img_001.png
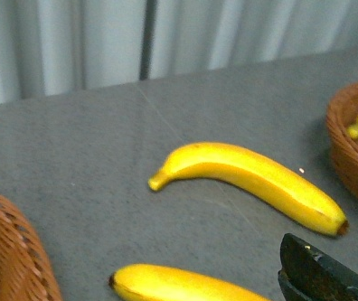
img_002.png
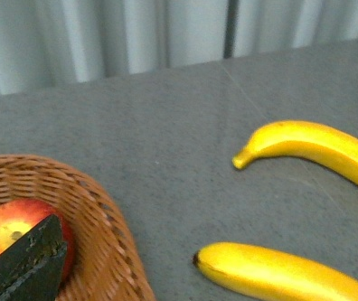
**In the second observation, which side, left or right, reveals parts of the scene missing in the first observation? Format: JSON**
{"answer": "left"}

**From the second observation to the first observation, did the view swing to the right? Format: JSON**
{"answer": "yes"}

